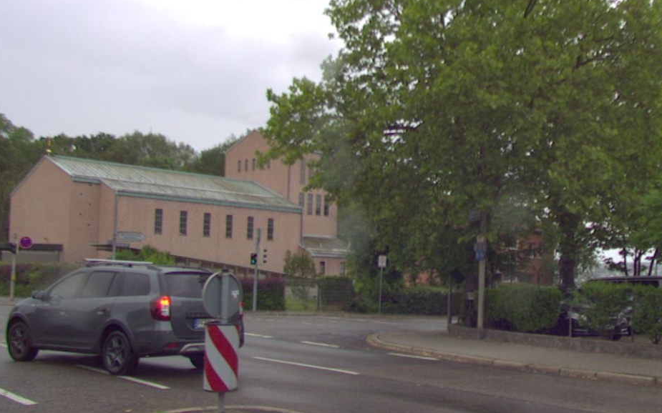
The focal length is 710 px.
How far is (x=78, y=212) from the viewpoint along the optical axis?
217 feet

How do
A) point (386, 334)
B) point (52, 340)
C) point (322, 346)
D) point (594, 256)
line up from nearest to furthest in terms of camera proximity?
1. point (52, 340)
2. point (322, 346)
3. point (386, 334)
4. point (594, 256)

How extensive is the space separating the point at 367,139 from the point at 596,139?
552cm

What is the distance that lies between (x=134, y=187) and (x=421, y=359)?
58.0 meters

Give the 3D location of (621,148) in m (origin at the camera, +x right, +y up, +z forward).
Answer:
(8.27, 1.60, 19.67)

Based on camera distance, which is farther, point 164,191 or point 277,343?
point 164,191

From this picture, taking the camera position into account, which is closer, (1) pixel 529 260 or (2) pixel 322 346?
(2) pixel 322 346

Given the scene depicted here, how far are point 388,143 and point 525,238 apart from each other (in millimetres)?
9129

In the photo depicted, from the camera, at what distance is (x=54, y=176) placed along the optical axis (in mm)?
68822

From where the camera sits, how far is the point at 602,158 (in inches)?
614

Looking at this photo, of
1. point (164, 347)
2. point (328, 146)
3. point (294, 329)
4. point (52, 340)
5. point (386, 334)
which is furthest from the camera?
point (294, 329)

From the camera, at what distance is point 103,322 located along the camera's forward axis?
411 inches

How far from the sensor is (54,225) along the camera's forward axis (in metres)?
68.1

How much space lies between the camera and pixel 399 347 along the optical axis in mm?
16677

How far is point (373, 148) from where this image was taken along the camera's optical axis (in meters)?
20.3

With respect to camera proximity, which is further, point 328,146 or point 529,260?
point 529,260

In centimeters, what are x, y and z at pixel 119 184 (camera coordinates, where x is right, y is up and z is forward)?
(-1905, 185, 6789)

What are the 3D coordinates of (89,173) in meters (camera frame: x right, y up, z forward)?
(-21.94, 2.80, 68.66)

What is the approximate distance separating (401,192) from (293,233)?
6054cm

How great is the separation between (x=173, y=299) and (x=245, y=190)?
71.5 meters

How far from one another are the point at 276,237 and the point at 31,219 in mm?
23484

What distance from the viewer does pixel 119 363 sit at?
10182 millimetres

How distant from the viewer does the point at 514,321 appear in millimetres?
16361
